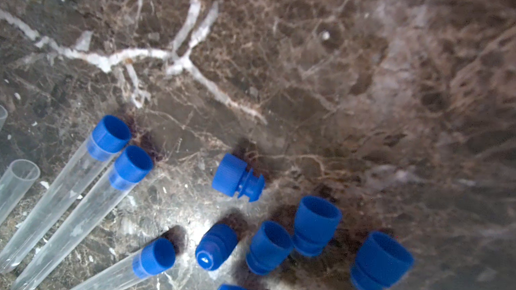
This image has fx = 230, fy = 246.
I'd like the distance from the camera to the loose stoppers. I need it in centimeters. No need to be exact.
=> Roughly 9 centimeters
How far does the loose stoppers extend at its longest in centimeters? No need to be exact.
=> Roughly 2 centimeters
